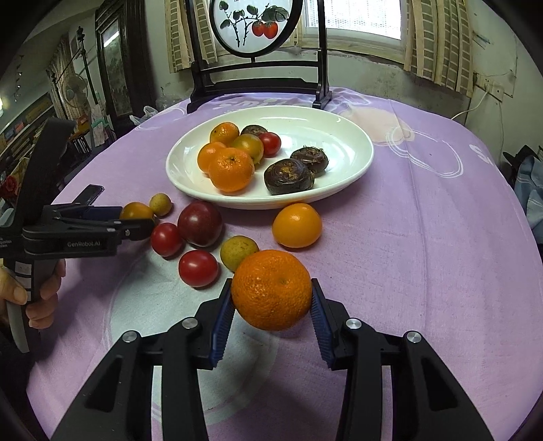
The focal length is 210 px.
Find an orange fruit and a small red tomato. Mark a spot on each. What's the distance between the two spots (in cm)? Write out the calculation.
Orange fruit: pixel (270, 288), depth ~ 9.7 cm
Small red tomato: pixel (199, 267), depth ~ 14.2 cm
Offset in the image plane ~ 5.2 cm
Depth offset = 14.2 - 9.7 = 4.5 cm
Distance = sqrt(offset in the image plane**2 + depth offset**2) = sqrt(5.2**2 + 4.5**2) = 6.9 cm
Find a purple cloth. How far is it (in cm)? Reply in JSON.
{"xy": [427, 245], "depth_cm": 15.7}
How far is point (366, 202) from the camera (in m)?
0.199
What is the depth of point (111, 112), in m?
1.198
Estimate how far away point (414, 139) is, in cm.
27.4
